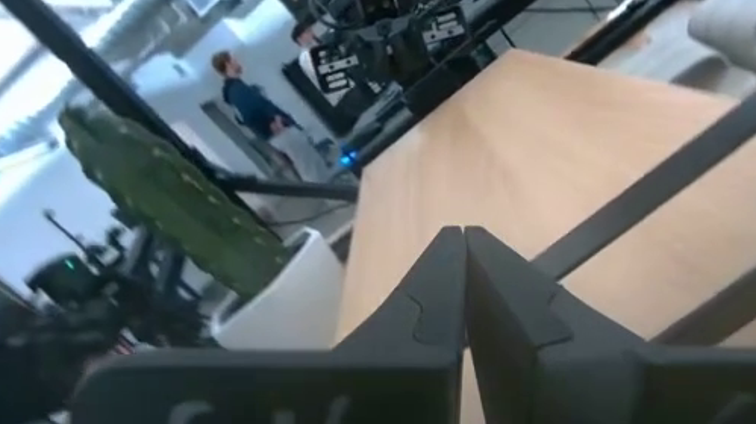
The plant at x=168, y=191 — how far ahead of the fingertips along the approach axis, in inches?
12.0 in ahead.
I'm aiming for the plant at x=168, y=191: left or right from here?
Left, as far as I can tell.
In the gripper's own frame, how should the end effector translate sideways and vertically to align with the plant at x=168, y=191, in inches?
You'd move 9.3 in left and 5.1 in down.
